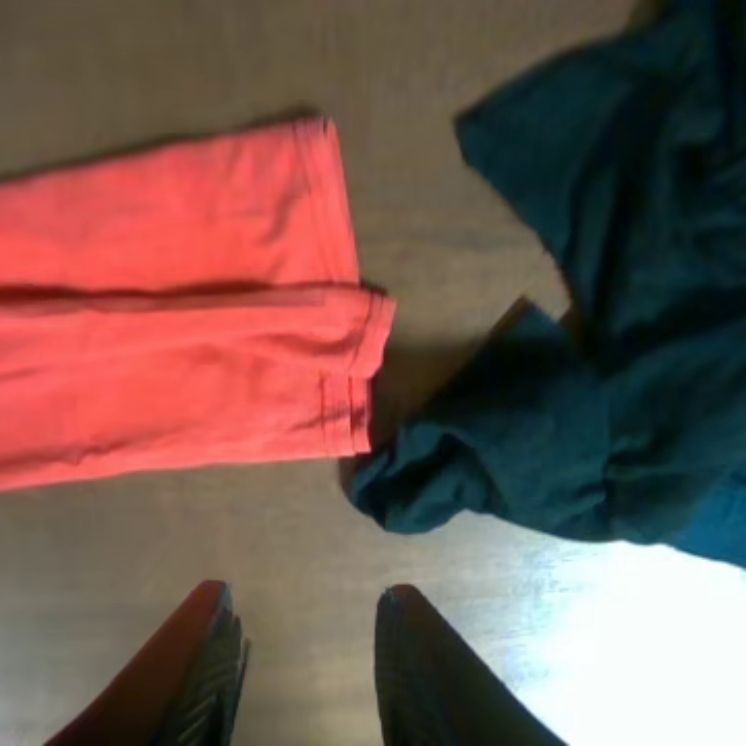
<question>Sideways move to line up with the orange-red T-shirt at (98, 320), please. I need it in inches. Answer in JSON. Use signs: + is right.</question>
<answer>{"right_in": -4.3}</answer>
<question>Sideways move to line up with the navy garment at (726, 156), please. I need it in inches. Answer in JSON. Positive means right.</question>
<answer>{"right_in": 7.9}</answer>
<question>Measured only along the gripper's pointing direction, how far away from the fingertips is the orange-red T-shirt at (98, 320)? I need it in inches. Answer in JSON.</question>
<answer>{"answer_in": 10.4}</answer>
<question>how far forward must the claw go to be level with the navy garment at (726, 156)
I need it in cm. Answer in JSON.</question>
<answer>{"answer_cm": 26.1}</answer>
